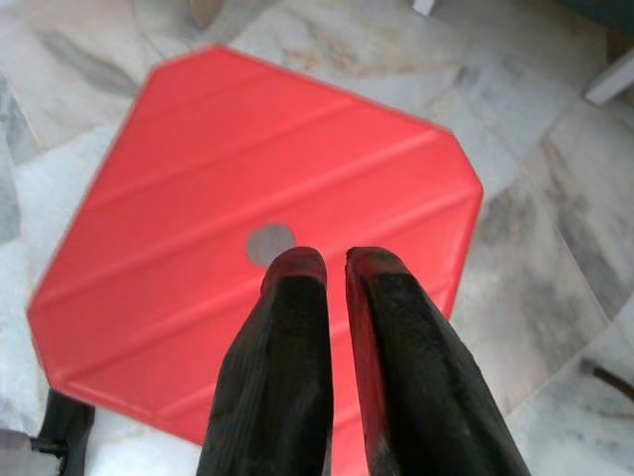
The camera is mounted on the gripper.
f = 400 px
* **measured depth of the spot at (158, 141) (centimeters):** 28.3
* **measured depth of the spot at (146, 87) (centimeters):** 29.4
* **measured depth of the spot at (27, 373) (centimeters):** 63.7
* **measured depth of the spot at (498, 235) (centimeters):** 74.6
